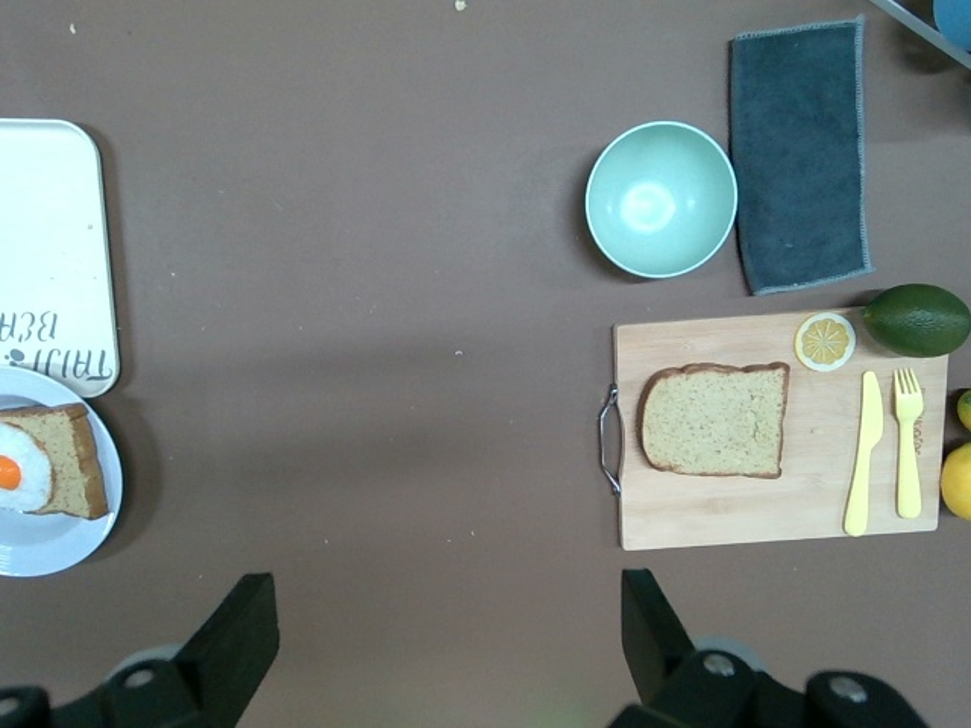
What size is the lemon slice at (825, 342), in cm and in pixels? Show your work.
Physical span ≈ 5.8 cm
Edges: (795, 342), (854, 342)
Span in pixels = 854 - 795 = 59 px
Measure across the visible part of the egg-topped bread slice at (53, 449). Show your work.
Physical span ≈ 10.1 cm
Edges: (53, 407), (53, 511)
Span in pixels = 511 - 407 = 104 px
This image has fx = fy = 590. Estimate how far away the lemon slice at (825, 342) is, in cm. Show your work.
Distance = focal length * physical span / span in pixels = 590 * 5.8 / 59 = 58.0 cm
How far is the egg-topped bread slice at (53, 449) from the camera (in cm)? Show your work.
Distance = focal length * physical span / span in pixels = 590 * 10.1 / 104 = 57.3 cm
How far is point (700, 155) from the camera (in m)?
0.522
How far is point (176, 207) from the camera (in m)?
0.563
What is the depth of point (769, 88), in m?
0.541
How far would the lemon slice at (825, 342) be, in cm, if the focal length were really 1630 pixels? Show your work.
Distance = focal length * physical span / span in pixels = 1630 * 5.8 / 59 = 160.2 cm
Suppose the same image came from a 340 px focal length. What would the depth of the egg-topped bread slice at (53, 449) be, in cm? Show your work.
Distance = focal length * physical span / span in pixels = 340 * 10.1 / 104 = 33.0 cm
